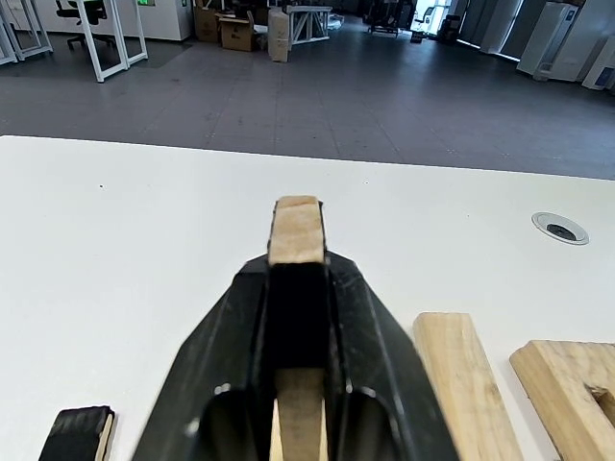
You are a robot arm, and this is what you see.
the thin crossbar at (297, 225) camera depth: 77 mm
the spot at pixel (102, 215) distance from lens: 277 mm
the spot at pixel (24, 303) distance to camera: 202 mm
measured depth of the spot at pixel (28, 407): 155 mm
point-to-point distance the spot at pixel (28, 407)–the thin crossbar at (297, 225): 192 mm
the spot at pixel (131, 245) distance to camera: 252 mm
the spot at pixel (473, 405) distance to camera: 157 mm
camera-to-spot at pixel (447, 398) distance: 160 mm
